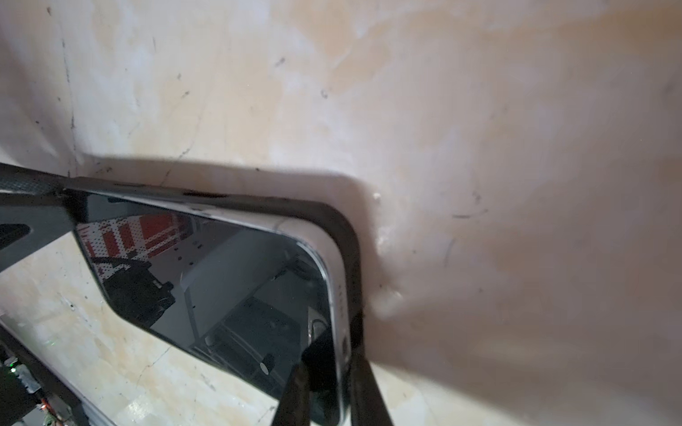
Which of these is closer to the viewer: point column 163, row 286 or point column 473, row 331?
[A] point column 473, row 331
[B] point column 163, row 286
A
Point column 83, row 389 — depth?
[A] 26.0 inches
[B] 11.9 inches
B
Guess how far point column 52, row 128 is from the lens.
[A] 9.1 inches
[B] 5.3 inches
B
Would point column 568, row 326 be farther from the viewpoint than point column 33, row 21?
[A] Yes
[B] No
B
distance camera point column 394, row 369
[A] 11.7 inches
[B] 2.2 inches
[C] 3.9 inches
[D] 6.7 inches
C
